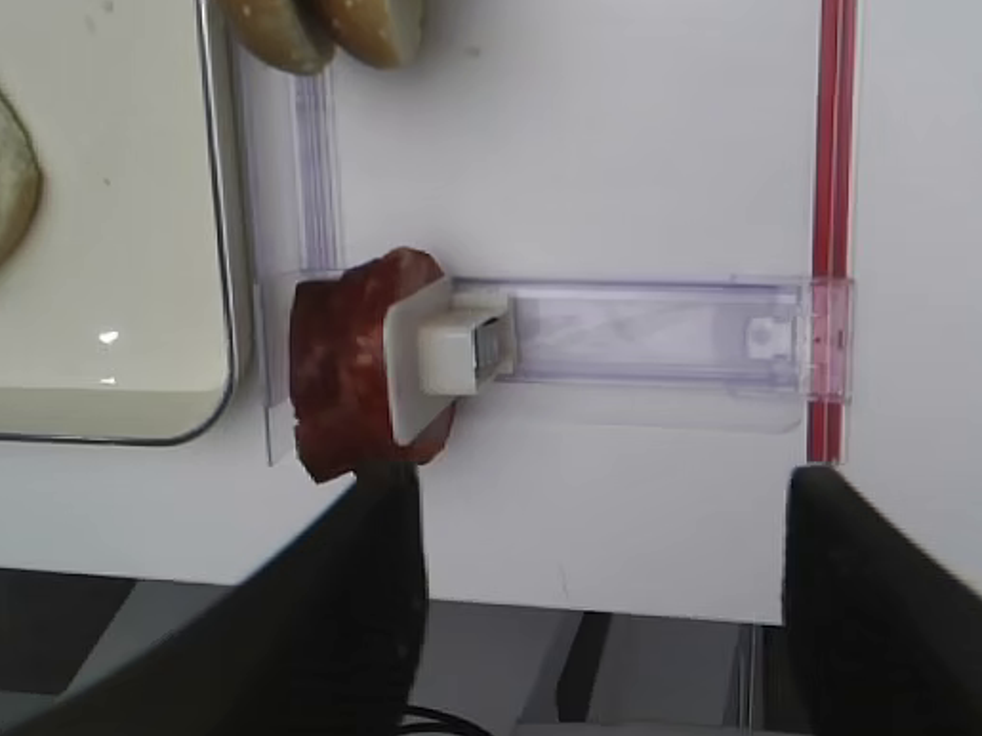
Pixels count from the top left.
The approach depth from the fingertips to the meat patties @ (344, 372) is about 4.9 in.
In the left-right direction, the meat patties @ (344, 372) is displaced from the claw by 2.7 in to the left.
